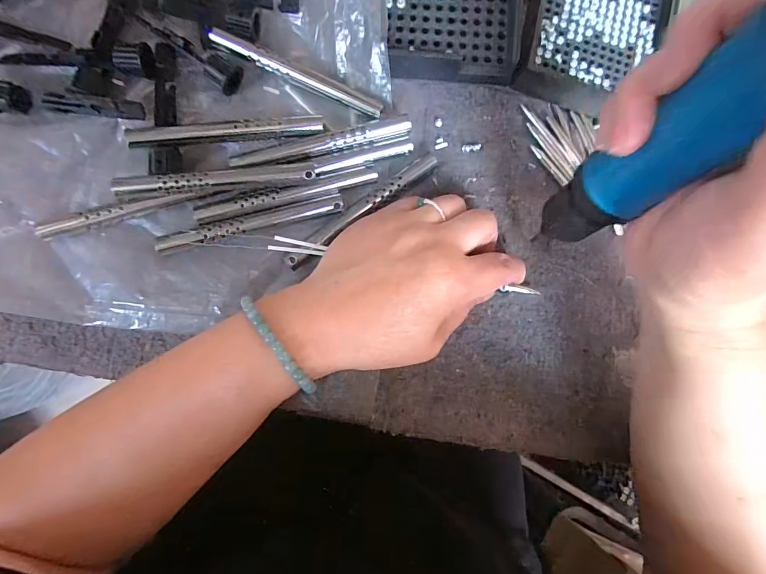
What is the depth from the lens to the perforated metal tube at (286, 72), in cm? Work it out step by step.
Edges: (207, 34), (381, 111)
Real size parallel to the image plane ≈ 11.6 cm
Size in the image = √((381 − 207)² + (111 − 34)²) = 190 px
Focal length ≈ 410 px
Distance = focal length × real size ÷ size in the image = 410 × 11.6 ÷ 190 = 25.0 cm
